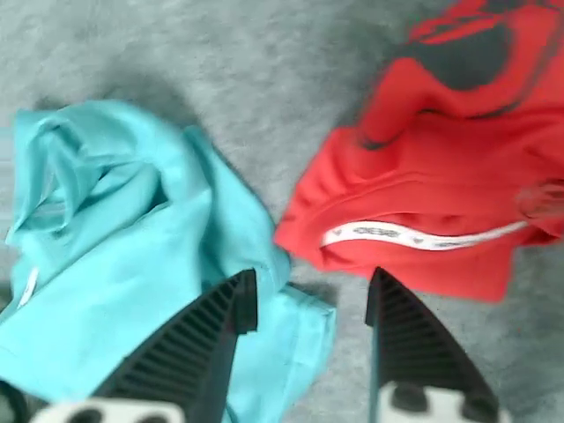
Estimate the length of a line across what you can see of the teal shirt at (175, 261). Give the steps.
Actual size: about 16.2 cm
Edges: (20, 250), (289, 270)
Apparent size = sqrt((289 - 20)^2 + (270 - 250)^2) = 270 px
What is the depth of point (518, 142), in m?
0.156
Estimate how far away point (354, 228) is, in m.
0.217
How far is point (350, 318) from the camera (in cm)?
24.7
